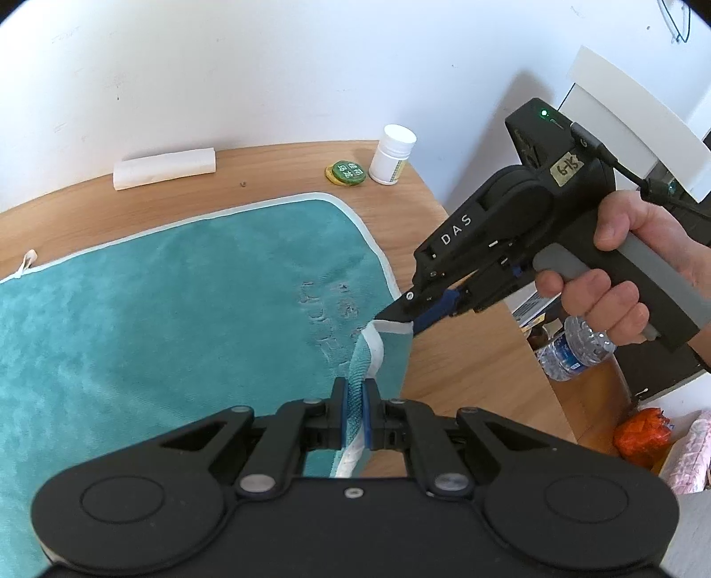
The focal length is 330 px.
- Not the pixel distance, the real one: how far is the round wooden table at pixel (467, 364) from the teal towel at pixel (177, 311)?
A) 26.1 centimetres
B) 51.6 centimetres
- A
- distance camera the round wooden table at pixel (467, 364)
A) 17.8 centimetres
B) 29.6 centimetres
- B
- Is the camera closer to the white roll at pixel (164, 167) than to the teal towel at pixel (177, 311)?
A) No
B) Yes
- A
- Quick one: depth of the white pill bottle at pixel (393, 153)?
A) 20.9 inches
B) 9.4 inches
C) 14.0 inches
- C
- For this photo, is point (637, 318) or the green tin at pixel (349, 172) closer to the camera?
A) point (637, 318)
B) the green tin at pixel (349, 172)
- A
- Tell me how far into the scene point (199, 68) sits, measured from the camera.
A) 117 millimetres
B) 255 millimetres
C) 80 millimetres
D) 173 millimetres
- B
